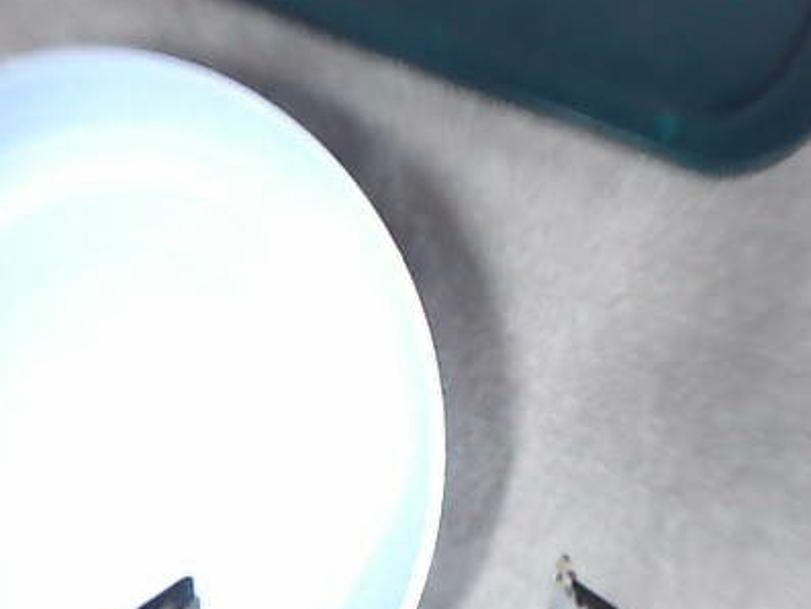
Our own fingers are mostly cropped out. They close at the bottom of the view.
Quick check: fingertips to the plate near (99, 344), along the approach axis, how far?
0.136 m along the approach axis.

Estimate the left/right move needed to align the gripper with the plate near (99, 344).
For the plate near (99, 344): 0.078 m to the left.

